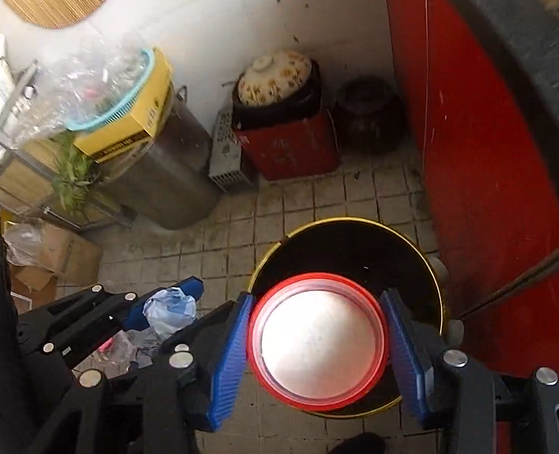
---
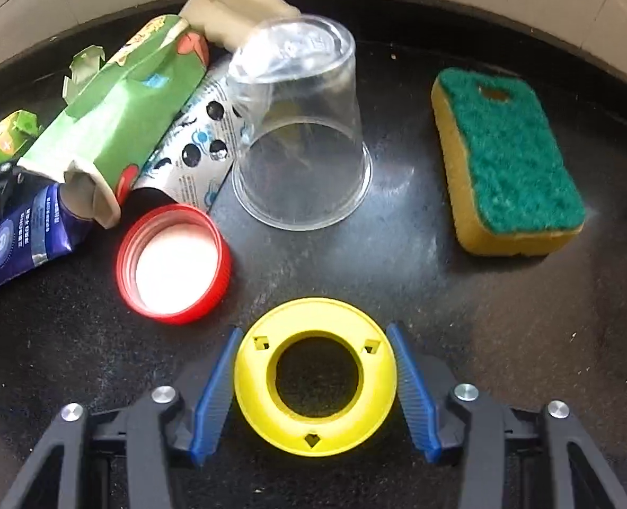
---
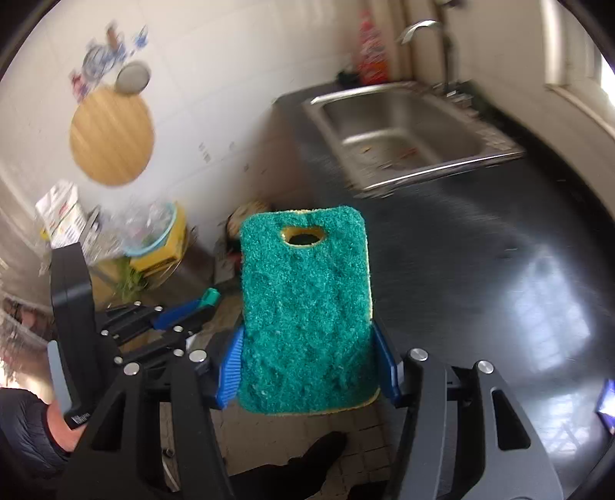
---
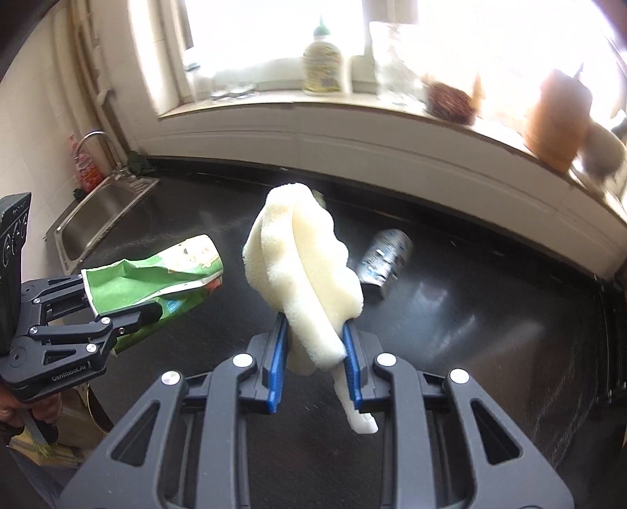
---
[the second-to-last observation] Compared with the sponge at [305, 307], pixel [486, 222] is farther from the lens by 15.4cm.
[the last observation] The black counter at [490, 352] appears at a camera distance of 22.4cm.
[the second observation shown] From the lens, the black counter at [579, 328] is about 12.2cm away.
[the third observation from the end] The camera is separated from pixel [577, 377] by 11.3cm.
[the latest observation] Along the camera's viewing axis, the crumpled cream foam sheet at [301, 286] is 9.1cm out.
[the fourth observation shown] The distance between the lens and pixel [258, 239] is 10.8cm.
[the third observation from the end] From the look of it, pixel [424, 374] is 8.8cm from the camera.
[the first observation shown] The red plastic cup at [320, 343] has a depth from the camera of 11.1cm.
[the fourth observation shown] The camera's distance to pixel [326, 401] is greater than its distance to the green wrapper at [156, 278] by 5.5cm.
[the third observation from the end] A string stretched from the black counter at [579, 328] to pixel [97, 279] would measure 24.7cm.
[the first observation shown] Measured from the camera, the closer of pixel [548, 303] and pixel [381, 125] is pixel [548, 303].
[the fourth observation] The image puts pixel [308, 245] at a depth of 10.1cm.
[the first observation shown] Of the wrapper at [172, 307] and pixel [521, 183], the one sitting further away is pixel [521, 183].
